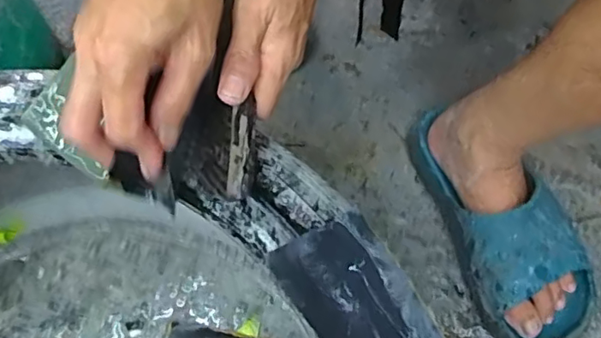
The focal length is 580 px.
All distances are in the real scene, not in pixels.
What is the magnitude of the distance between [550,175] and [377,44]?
24.0 cm

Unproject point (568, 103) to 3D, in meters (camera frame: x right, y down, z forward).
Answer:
(0.185, -0.044, 0.393)

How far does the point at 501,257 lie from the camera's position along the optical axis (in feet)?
1.64

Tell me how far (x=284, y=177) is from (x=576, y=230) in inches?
13.59

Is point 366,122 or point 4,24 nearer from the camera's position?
point 4,24

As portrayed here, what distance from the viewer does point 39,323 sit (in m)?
0.58

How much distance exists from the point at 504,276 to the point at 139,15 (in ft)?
1.23

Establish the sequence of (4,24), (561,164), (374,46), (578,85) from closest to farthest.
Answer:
(578,85) < (4,24) < (561,164) < (374,46)

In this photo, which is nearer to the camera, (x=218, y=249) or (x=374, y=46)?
(x=218, y=249)

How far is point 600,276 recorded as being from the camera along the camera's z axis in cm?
54.7

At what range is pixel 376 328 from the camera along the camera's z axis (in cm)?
32.5

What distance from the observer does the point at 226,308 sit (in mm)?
571

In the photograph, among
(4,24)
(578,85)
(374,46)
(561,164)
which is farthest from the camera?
(374,46)

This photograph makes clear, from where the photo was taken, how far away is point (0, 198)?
1.903 ft

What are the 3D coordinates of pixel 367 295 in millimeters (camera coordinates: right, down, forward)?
(40, 75, 333)

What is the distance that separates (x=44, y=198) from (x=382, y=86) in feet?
1.22

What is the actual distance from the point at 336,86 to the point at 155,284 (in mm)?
293

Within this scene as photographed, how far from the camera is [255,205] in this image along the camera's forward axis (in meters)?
0.37

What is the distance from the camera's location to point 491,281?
0.51 m

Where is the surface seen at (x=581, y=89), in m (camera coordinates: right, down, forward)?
(0.184, -0.052, 0.372)

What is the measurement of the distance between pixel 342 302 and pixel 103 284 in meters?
0.34

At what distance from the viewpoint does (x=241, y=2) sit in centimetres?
35.6
